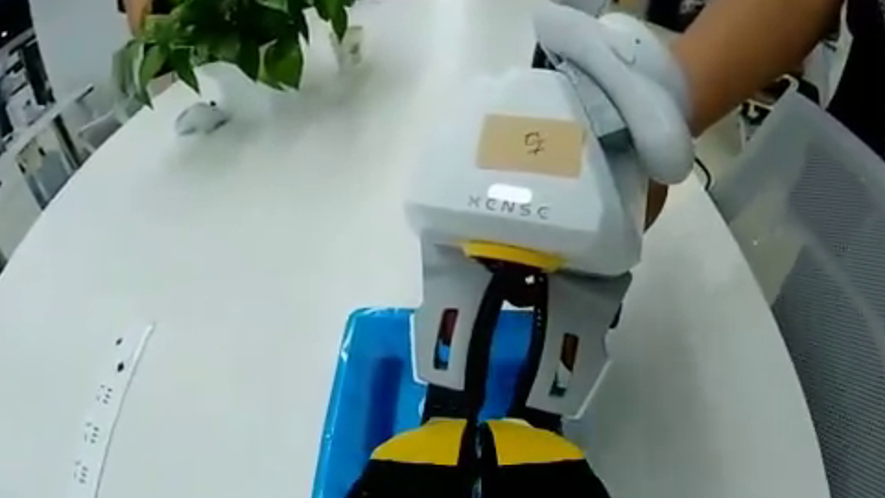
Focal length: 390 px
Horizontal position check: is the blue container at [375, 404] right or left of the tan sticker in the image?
left
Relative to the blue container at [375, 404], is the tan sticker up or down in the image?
up
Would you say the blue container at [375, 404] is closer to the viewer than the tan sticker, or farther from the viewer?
farther
